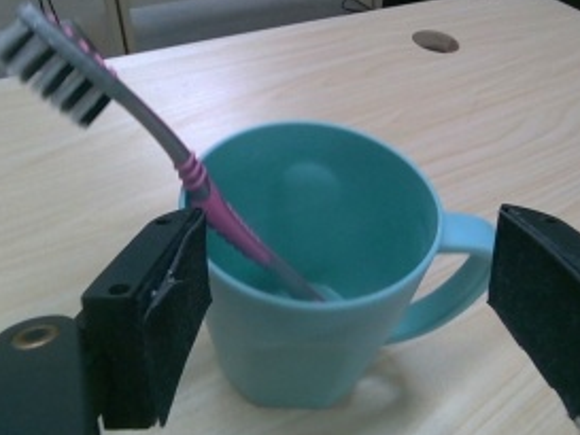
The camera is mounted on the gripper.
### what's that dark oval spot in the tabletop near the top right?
a round hole

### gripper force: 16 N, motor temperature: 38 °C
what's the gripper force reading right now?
the gripper force is 16 N.

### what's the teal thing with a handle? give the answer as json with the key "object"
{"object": "mug"}

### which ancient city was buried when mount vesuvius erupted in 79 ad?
the roman city of pompeii was buried, along with nearby herculaneum.

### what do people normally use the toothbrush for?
cleaning their teeth

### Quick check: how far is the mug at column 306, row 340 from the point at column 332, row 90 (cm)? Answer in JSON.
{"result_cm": 28.3}

